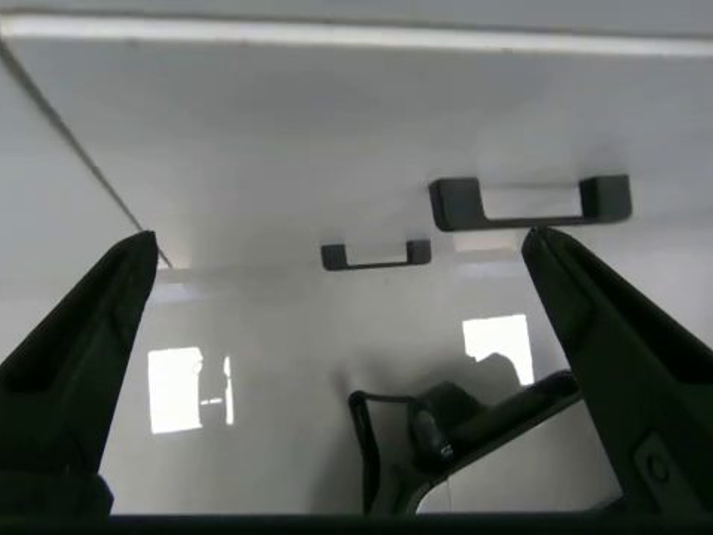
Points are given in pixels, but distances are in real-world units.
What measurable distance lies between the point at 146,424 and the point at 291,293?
9.16 inches

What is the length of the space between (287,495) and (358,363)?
18.3 cm

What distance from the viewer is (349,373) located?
0.620 metres

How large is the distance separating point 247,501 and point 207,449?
0.080 m

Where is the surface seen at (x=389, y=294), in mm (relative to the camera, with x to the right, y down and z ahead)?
(42, 36, 646)

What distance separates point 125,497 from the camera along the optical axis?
53.3 centimetres

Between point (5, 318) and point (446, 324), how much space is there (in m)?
0.543

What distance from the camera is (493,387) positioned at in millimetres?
677

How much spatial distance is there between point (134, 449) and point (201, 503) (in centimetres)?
10.2

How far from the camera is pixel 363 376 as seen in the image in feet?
2.049

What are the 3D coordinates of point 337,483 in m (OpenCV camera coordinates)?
(-0.024, 0.269, 0.600)

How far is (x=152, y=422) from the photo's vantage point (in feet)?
1.799

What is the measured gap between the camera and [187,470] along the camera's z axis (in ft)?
1.814

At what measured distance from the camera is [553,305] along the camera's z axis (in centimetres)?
11.5

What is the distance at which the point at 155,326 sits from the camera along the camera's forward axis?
56.2 cm

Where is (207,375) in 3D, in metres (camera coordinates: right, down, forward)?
(-0.181, 0.130, 0.571)

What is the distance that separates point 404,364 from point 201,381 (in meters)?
0.260

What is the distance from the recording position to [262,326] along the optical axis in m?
0.594
